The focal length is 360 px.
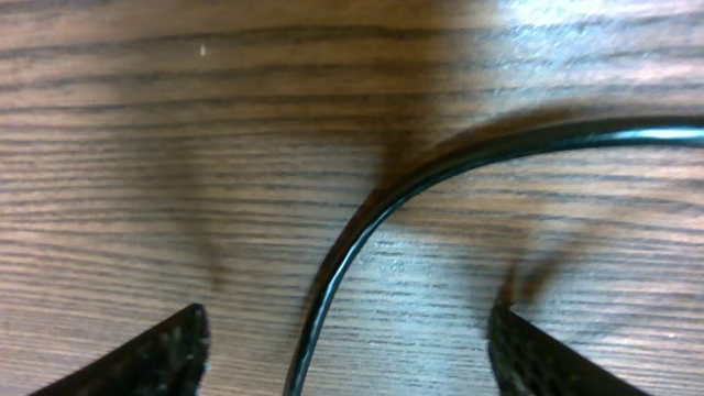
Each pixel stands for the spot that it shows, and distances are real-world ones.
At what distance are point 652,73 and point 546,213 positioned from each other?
0.03 m

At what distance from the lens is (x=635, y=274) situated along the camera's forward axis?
8.3 centimetres

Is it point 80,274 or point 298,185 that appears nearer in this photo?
point 298,185

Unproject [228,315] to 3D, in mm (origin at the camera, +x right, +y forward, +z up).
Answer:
(-39, 111, -36)

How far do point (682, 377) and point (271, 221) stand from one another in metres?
0.12

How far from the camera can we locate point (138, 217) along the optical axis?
0.321 feet

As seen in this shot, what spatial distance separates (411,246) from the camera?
0.291 ft

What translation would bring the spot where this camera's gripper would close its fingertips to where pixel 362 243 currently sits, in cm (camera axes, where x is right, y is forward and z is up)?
(0.3, -0.6, 2.3)

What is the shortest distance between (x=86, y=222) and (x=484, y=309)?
0.11 metres

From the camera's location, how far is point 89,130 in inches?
3.44

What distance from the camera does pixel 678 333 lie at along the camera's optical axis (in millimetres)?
89

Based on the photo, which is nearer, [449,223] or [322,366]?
[449,223]

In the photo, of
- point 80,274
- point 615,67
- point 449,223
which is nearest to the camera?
point 615,67

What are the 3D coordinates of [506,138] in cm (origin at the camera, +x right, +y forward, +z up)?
(3.1, 7.2, 1.2)

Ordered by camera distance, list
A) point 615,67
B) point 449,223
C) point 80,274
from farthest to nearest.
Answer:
point 80,274 → point 449,223 → point 615,67

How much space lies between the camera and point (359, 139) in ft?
0.25

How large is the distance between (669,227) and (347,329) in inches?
3.26

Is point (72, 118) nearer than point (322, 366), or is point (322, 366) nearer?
point (72, 118)

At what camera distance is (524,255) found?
8.5 cm

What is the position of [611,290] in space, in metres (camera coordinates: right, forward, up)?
(0.063, 0.086, -0.022)

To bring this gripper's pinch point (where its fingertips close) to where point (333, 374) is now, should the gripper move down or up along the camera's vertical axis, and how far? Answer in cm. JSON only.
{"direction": "down", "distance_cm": 2.4}

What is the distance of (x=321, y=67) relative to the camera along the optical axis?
7.2 centimetres

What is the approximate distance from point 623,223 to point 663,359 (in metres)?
0.05

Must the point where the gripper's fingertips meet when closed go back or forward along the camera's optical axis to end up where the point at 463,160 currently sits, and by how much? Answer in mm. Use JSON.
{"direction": "back", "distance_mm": 20}

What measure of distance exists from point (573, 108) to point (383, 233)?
0.05 meters

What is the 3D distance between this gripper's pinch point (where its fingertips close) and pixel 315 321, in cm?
1.2

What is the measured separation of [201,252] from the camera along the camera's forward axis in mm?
100
